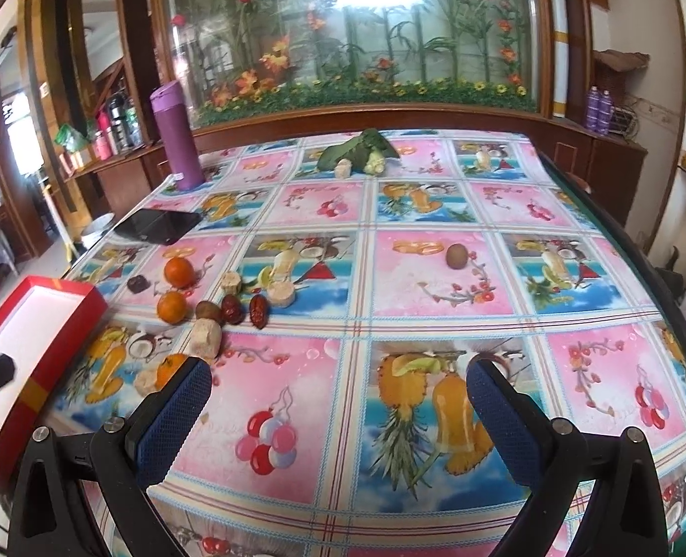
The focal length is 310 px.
Camera-to-spot at pixel (424,357) range, in centimetres? Answer in JSON. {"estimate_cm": 21.0}
Camera-to-spot at pixel (300,371) range, in centimetres? Answer in JSON. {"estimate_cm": 21.1}
Camera-to-spot at pixel (394,481) range, in centimetres? Answer in JSON. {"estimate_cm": 14.2}
Camera-to-spot at pixel (85,184) range, in centimetres? Answer in JSON. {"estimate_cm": 149.9}
Camera-to-spot at pixel (129,64) range, in centimetres? Answer in JSON. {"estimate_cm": 101.1}
Camera-to-spot at pixel (407,518) range, in centimetres? Answer in JSON. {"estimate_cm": 12.2}
i need the depth for the spot at pixel (291,341)
In centimetres, please. Answer in JSON. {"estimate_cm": 23.3}
Between the spot at pixel (394,481) and the spot at pixel (407,518), what's the distance, in centimetres? Answer in JSON. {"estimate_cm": 2.4}
